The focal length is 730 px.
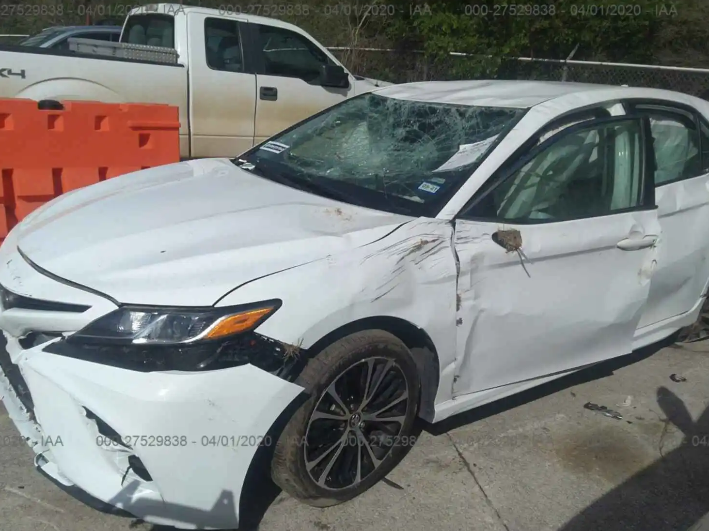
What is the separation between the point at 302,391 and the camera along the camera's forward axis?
8.72ft

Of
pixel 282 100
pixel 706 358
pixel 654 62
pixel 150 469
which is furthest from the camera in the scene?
pixel 654 62

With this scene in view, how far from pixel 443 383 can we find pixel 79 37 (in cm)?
813

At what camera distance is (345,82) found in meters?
8.15

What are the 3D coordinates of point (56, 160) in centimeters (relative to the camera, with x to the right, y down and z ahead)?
(-235, -82, 571)

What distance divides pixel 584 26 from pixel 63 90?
30.0 ft

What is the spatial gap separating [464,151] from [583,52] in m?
10.8

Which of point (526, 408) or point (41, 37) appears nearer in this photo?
point (526, 408)

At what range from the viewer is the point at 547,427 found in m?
3.81

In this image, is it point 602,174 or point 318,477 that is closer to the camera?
point 318,477

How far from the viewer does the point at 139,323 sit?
2.50 meters

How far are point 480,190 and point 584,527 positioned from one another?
4.85 feet

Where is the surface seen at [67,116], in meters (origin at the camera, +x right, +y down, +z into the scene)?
(-2.25, -1.16, 5.68)

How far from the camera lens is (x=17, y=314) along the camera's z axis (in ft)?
8.71

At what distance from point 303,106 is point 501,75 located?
15.9ft

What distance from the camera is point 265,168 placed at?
152 inches

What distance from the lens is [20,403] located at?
276cm

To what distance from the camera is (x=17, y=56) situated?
20.8 ft

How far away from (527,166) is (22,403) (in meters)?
2.36

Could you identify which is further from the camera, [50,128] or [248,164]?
[50,128]

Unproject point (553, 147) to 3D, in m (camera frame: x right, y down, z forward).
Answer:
(0.94, -0.56, 3.52)

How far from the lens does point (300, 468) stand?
2.79m

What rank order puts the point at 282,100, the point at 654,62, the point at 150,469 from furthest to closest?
the point at 654,62 → the point at 282,100 → the point at 150,469
